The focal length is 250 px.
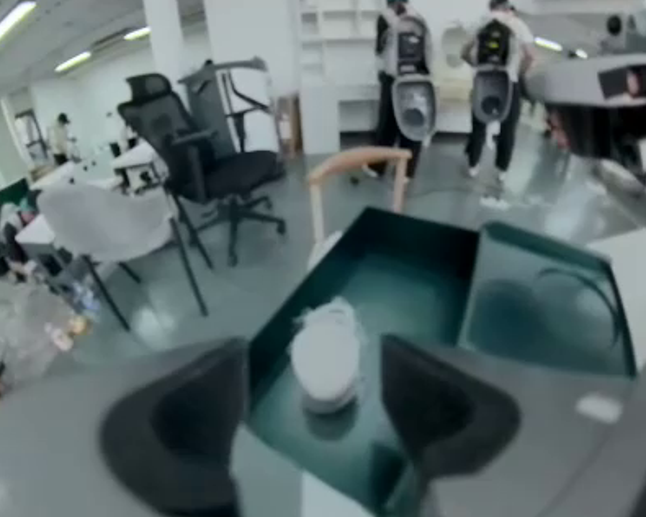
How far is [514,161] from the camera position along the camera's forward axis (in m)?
2.30

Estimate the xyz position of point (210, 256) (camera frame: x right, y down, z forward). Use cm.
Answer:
(-69.6, -0.2, 144.7)

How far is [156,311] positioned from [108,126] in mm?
6808

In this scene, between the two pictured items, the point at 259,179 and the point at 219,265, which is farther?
the point at 219,265

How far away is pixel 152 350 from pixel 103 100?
7.03 m

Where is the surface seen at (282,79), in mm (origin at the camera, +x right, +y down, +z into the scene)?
(-476, -2104, 2415)

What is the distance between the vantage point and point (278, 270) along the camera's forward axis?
1.34 m

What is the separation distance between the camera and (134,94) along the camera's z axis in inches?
35.67

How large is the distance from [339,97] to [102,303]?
2.70 m

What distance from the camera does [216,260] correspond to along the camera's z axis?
1412mm

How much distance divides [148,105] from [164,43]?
1.25 metres

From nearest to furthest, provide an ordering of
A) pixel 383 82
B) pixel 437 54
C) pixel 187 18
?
pixel 383 82 < pixel 437 54 < pixel 187 18

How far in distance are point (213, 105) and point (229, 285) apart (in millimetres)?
1411

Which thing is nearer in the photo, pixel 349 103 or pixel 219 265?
pixel 219 265

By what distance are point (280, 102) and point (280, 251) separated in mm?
1762

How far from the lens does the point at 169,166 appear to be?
3.580 feet

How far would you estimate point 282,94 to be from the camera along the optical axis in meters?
2.53

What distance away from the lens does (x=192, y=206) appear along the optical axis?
1872mm

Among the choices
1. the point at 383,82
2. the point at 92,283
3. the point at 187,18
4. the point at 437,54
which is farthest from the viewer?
the point at 187,18

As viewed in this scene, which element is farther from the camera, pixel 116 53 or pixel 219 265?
pixel 116 53

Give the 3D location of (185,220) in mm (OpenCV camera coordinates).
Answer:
(-626, -162, 1022)

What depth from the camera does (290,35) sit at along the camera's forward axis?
207.9 cm

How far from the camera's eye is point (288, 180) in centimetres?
215.9
